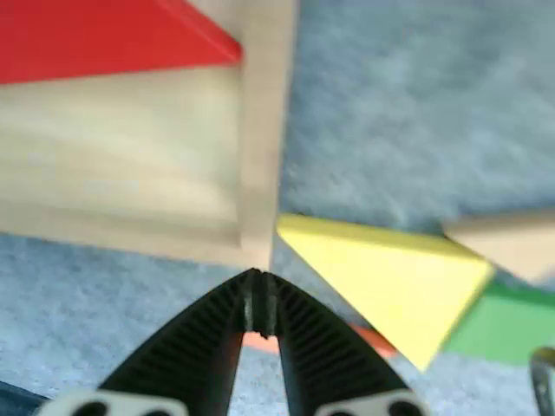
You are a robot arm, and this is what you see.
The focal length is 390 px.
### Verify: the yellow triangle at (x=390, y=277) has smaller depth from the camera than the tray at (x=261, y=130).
nope

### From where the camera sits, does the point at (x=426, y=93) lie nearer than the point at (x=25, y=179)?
yep

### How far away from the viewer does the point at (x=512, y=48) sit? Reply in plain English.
From where the picture was taken, the point at (x=512, y=48) is about 8.7 cm away.

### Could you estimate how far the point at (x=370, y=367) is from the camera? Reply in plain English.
The point at (x=370, y=367) appears at a camera distance of 8.6 cm.

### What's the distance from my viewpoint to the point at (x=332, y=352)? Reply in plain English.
The estimated depth of the point at (x=332, y=352) from the camera is 9.0 cm.

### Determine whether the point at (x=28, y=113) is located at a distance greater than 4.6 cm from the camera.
yep

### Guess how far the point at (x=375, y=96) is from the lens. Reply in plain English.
From the lens, the point at (x=375, y=96) is about 9.8 cm away.

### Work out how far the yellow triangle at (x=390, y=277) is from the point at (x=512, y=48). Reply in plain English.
The 3D distance between the yellow triangle at (x=390, y=277) and the point at (x=512, y=48) comes to 7.4 cm.

